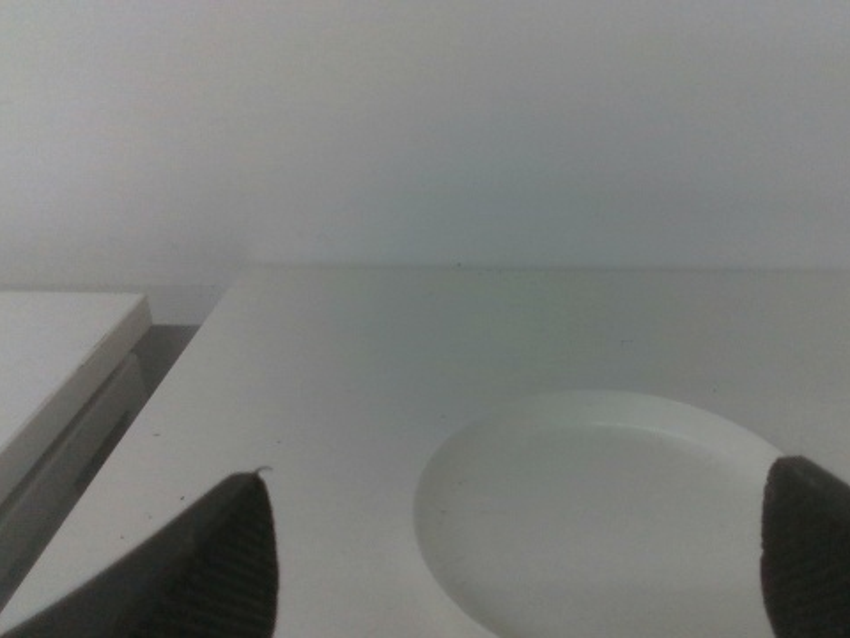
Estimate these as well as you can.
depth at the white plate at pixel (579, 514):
37.9 centimetres
